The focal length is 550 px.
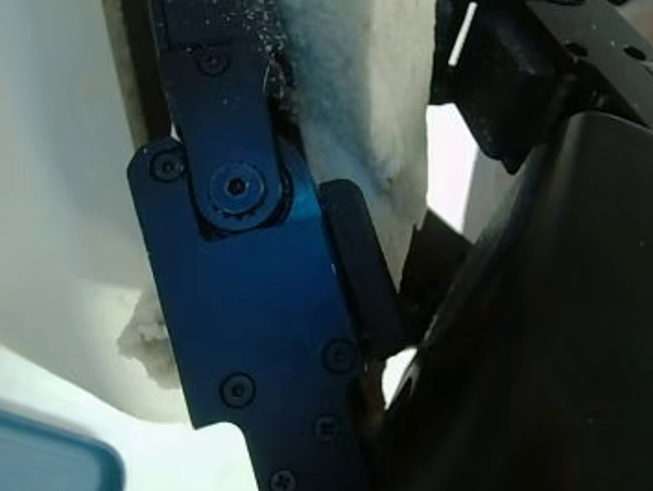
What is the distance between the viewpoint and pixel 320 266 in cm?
7.2

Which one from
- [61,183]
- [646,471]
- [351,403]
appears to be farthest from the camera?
[61,183]

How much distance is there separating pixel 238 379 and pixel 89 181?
89 millimetres

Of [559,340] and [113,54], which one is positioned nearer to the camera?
[559,340]

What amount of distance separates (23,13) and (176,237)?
86 mm

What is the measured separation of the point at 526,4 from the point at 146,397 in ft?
0.45

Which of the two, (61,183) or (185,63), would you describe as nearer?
(185,63)

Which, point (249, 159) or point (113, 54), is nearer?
point (249, 159)

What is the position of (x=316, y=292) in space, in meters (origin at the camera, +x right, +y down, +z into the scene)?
(-0.001, 0.006, 0.072)

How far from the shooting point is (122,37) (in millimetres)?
144

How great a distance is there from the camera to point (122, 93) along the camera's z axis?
14.4 centimetres

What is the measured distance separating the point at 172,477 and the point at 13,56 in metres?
0.30

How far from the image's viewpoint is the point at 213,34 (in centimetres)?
7.7

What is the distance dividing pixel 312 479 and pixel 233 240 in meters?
0.03

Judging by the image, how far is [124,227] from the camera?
5.86 inches

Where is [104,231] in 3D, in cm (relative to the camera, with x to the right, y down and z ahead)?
(-5.5, -0.4, 14.6)

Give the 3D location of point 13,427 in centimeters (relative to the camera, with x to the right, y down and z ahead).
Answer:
(-15.0, 8.8, 28.9)

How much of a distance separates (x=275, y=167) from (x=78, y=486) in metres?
0.31

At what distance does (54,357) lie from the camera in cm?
17.9

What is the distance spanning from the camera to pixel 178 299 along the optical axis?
74 millimetres

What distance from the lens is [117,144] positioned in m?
0.14

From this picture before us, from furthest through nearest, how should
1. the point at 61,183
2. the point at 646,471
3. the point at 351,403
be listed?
1. the point at 61,183
2. the point at 351,403
3. the point at 646,471

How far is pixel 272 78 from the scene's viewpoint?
0.255 ft
